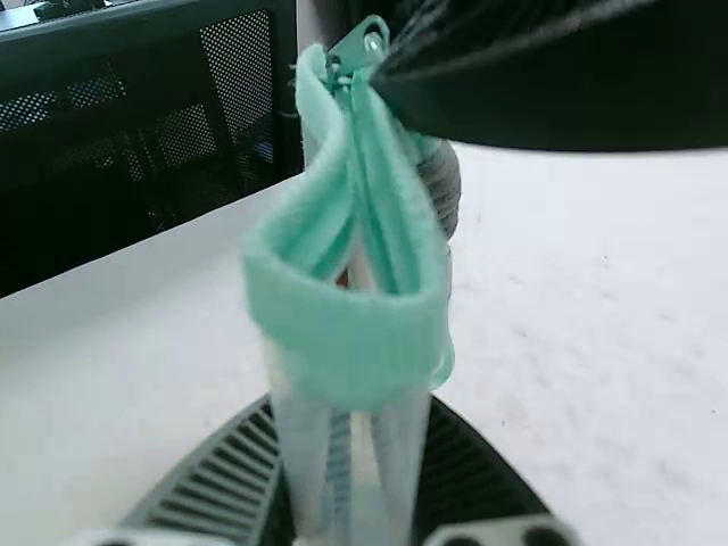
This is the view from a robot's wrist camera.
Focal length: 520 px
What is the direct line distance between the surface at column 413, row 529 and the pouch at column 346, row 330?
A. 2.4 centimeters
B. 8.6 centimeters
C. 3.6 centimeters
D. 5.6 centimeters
D

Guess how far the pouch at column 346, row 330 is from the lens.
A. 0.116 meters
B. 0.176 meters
A

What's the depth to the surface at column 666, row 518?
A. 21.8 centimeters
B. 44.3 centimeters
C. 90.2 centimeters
A

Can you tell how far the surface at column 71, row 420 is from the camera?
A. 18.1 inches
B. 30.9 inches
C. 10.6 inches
C

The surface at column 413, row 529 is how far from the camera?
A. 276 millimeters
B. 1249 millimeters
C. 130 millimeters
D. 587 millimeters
C

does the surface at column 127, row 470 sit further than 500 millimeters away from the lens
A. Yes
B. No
B

